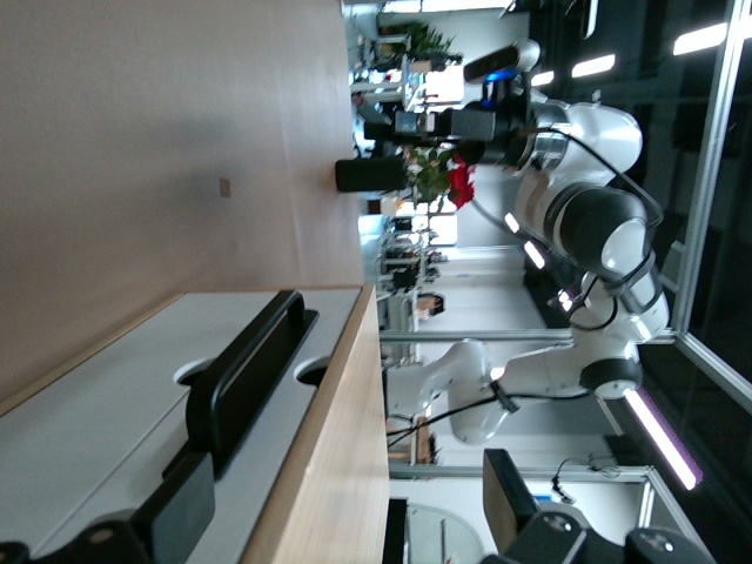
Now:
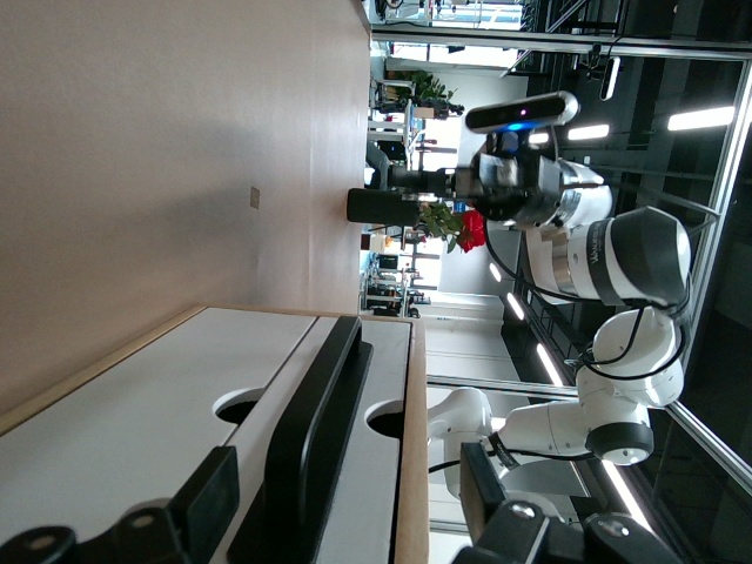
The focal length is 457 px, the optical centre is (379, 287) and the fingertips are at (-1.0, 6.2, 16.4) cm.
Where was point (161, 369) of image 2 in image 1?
[138, 350]
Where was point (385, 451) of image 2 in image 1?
[302, 397]
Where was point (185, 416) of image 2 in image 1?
[151, 386]
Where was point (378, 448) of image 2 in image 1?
[297, 394]
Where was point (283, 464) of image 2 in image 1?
[198, 409]
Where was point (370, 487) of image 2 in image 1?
[281, 423]
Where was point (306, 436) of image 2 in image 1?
[216, 387]
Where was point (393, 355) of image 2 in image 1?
[335, 318]
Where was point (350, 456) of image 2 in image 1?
[272, 402]
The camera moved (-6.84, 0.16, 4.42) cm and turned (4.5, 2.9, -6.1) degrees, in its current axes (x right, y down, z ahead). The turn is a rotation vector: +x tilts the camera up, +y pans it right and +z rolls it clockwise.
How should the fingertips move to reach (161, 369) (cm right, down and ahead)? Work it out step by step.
Match in image 1: (138, 350)
Lens distortion: small
Without the rotation = (138, 350) rotated by (-4.5, -2.9, 6.1) degrees = (97, 361)
Parallax in x = 97 - 161 = -64 px
Pixels from centre = 97 - 379 = -282 px
Depth = (focal length * move right - pixels from centre * move ahead) / parallax = (457 * (-6.84) - (-282) * 4.42) / (-64) = (-3125.88 - (-1246.44)) / (-64) = -1879.44 / (-64) = 29.4 cm
Right of the camera: about -14.2 cm
Down from the camera: about 5.4 cm
From the fingertips = (right, down, depth) - fingertips = (-14.2, 5.4, 29.4) - (-1.0, 6.2, 16.4) = (-13.2, -0.8, 13.0) cm
Between the fingers? no
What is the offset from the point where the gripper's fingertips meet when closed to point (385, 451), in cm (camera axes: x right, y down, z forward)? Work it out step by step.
Match in image 1: (302, 397)
Lens distortion: small
Without the rotation = (302, 397) rotated by (-4.5, -2.9, 6.1) degrees = (262, 427)
Parallax in x = 262 - 385 = -123 px
Pixels from centre = 262 - 379 = -117 px
Depth = (focal length * move right - pixels from centre * move ahead) / parallax = (457 * (-6.84) - (-117) * 4.42) / (-123) = (-3125.88 - (-517.14)) / (-123) = -2608.74 / (-123) = 21.2 cm
Right of the camera = (x - centre x) * depth / focal length = (385 - 379) * 21.2 / 457 = 0.3 cm
Down from the camera = (y - centre y) * depth / focal length = (451 - 287) * 21.2 / 457 = 7.6 cm
From the fingertips = (right, down, depth) - fingertips = (0.3, 7.6, 21.2) - (-1.0, 6.2, 16.4) = (1.3, 1.4, 4.8) cm
Between the fingers? no
